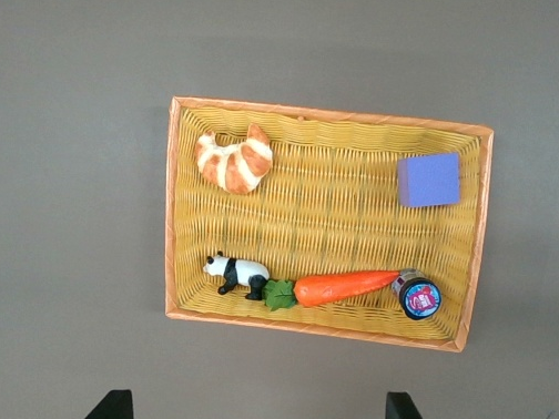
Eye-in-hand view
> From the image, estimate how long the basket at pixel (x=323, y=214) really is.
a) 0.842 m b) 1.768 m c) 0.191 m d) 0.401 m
d
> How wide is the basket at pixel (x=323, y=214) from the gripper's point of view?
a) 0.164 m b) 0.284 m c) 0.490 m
b
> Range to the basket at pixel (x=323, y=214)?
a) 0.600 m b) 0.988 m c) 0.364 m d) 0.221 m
a
